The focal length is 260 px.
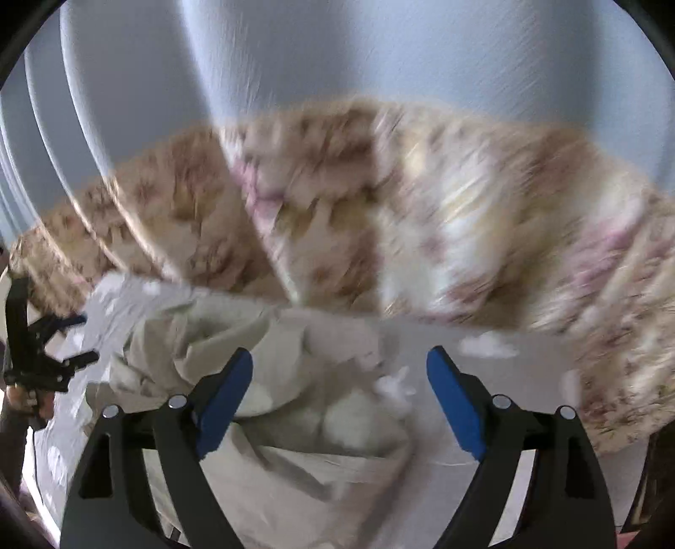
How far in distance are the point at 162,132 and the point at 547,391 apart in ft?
1.996

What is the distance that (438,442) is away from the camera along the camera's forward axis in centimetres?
21.3

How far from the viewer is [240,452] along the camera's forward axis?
0.187m

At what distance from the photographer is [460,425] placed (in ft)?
0.229

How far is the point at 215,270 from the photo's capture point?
0.456 metres

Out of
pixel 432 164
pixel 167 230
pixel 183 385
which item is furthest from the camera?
pixel 167 230

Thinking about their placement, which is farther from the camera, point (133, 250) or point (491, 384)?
point (133, 250)

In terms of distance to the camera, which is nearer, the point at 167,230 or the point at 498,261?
the point at 498,261

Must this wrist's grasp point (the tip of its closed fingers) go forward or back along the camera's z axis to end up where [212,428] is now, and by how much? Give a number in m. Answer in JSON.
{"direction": "back", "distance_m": 0.063}

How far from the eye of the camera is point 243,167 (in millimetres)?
262

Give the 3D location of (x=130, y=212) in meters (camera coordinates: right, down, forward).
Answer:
(-0.321, -0.100, 0.299)

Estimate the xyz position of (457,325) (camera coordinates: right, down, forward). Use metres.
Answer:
(0.153, 0.062, 0.303)

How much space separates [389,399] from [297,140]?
293mm

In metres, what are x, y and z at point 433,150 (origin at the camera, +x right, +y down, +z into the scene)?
(0.088, -0.116, 0.207)

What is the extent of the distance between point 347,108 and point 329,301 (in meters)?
0.308

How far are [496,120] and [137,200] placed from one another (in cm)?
44.7

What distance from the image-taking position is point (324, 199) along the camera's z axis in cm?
31.2

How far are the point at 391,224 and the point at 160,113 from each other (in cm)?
36.4

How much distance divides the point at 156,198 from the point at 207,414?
0.379 m

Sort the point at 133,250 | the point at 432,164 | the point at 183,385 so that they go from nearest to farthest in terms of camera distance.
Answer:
1. the point at 432,164
2. the point at 183,385
3. the point at 133,250

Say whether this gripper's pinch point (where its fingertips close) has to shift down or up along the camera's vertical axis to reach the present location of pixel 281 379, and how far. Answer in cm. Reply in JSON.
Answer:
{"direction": "down", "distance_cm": 5.5}

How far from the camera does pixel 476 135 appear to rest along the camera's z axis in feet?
0.516

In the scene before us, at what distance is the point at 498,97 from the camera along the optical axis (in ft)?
0.411

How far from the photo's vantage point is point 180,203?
346 mm

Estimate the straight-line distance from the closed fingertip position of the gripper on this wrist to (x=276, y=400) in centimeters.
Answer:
12.7

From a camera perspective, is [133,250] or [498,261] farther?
[133,250]

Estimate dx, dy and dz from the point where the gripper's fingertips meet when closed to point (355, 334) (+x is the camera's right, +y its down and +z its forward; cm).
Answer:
(2.0, 3.5, 18.9)
